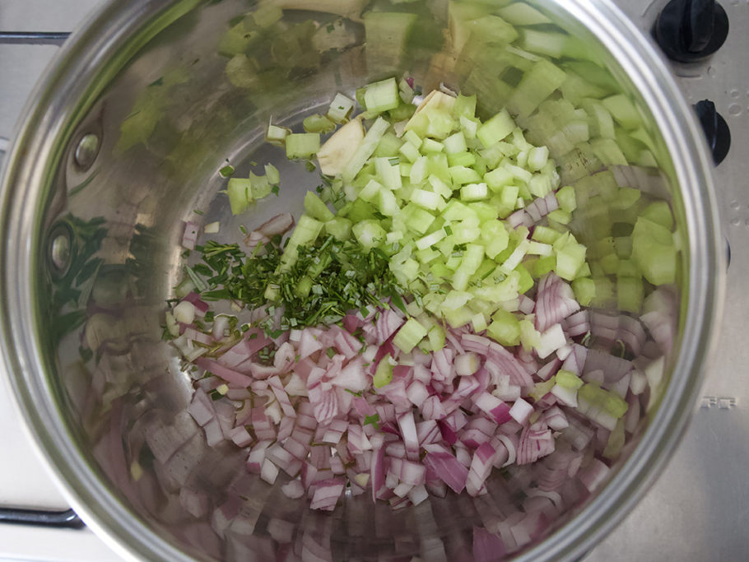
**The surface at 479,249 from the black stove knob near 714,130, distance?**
124 millimetres

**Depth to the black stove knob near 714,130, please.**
310 millimetres

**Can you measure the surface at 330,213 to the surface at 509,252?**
98 millimetres

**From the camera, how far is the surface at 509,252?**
335 millimetres

